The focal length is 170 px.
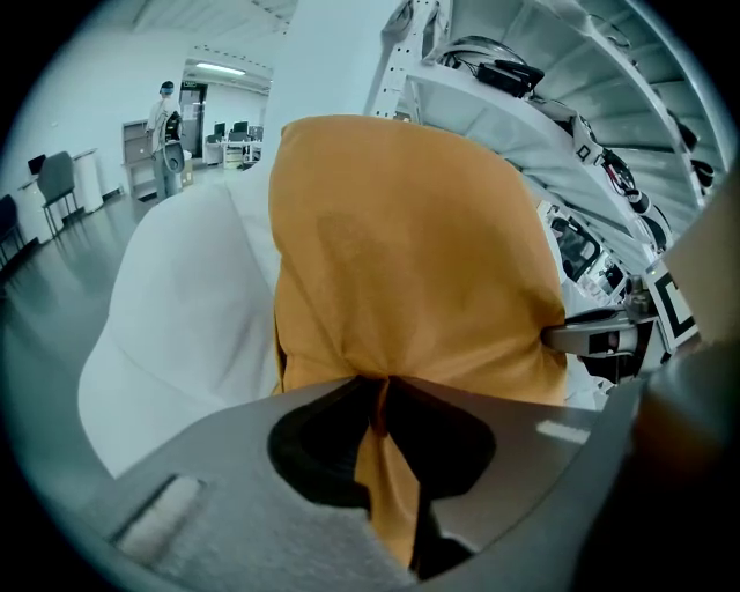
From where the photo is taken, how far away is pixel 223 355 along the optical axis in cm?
13.3

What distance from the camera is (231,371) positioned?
5.26 inches
